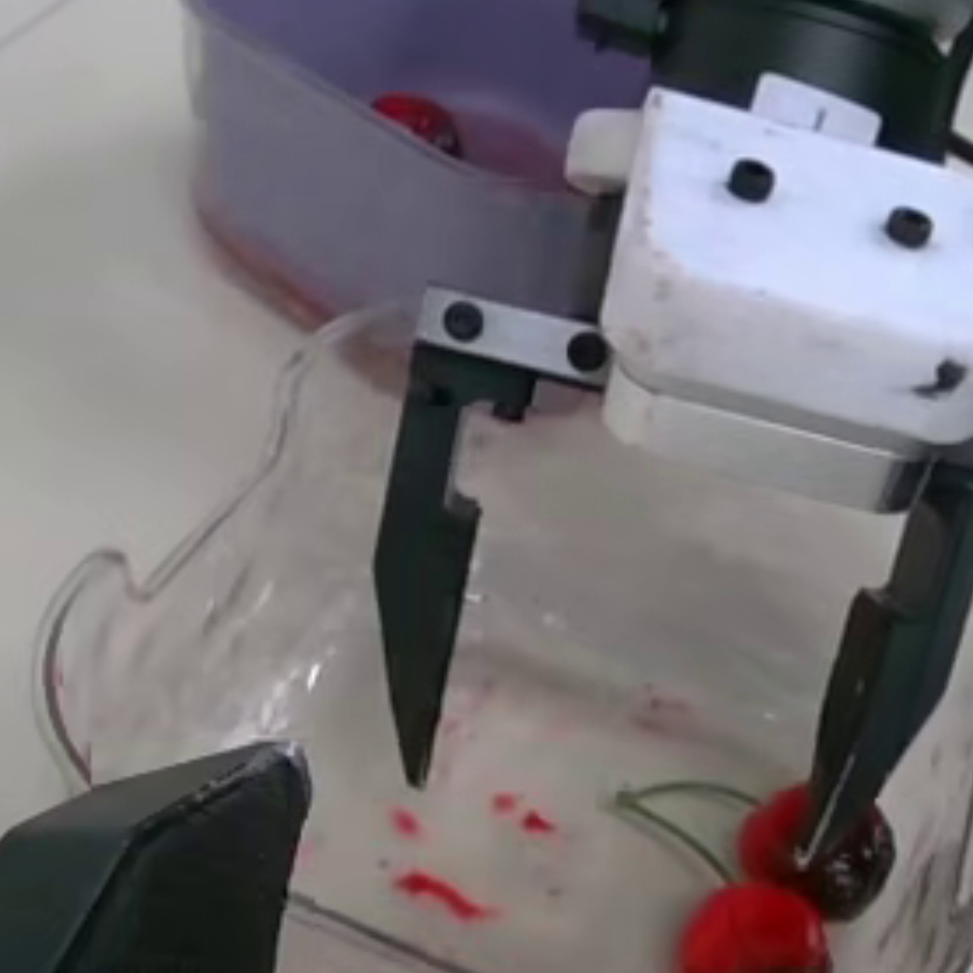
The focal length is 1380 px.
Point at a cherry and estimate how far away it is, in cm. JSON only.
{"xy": [848, 876], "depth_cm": 27.2}
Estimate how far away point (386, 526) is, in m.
0.227
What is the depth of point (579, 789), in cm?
28.0
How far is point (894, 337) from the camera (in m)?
0.153
